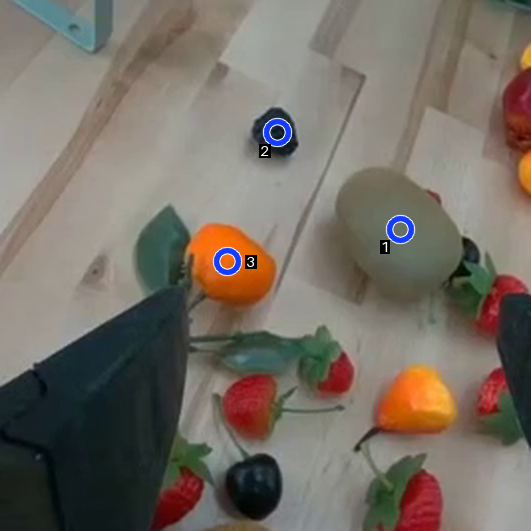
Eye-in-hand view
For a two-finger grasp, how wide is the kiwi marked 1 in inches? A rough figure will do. 3 in.
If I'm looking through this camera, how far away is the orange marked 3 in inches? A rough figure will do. 11 in.
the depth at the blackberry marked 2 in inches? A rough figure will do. 14 in.
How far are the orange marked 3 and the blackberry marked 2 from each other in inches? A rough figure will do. 4 in.
